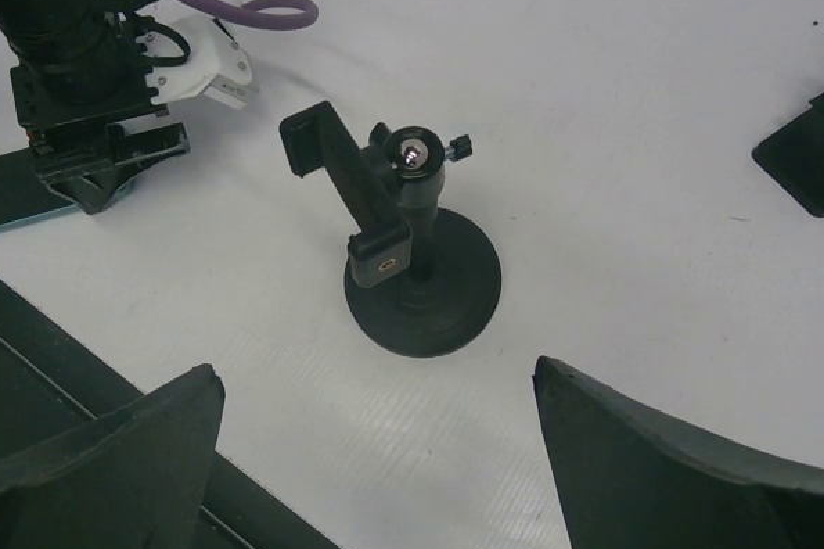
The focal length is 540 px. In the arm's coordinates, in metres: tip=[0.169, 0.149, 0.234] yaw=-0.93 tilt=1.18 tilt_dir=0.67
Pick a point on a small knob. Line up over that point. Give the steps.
Small knob: pixel (459, 149)
Going straight down, the gripper lands at: (410, 432)
Offset right in the image ~ 0.030 m
Offset up in the image ~ 0.106 m
Image right, in the arm's axes = (cos(yaw), sin(yaw)) = (cos(-0.93), sin(-0.93)) = (0.598, -0.802)
Image up, in the arm's axes = (-sin(yaw), cos(yaw)) = (0.802, 0.598)
Move = offset right * image right + offset up * image up = 0.030 * (0.598, -0.802) + 0.106 * (0.802, 0.598) = (0.103, 0.039) m
Goal = tip + move = (0.169, 0.149) + (0.103, 0.039) = (0.272, 0.188) m
Distance to move = sqrt(0.103**2 + 0.039**2) = 0.110 m
Already lined up (within 0.02 m)? 0.110 >= 0.02, so no
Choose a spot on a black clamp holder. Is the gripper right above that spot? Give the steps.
Black clamp holder: pixel (423, 279)
Going straight down, the gripper lands at: (410, 432)
Offset right in the image ~ 0.012 m
Offset up in the image ~ 0.100 m
Image right, in the arm's axes = (cos(yaw), sin(yaw)) = (cos(-0.93), sin(-0.93)) = (0.598, -0.802)
Image up, in the arm's axes = (-sin(yaw), cos(yaw)) = (0.802, 0.598)
Move = offset right * image right + offset up * image up = 0.012 * (0.598, -0.802) + 0.100 * (0.802, 0.598) = (0.087, 0.050) m
Goal = tip + move = (0.169, 0.149) + (0.087, 0.050) = (0.256, 0.199) m
Distance to move = sqrt(0.087**2 + 0.050**2) = 0.100 m
Lined up (within 0.02 m)? 0.100 >= 0.02, so no
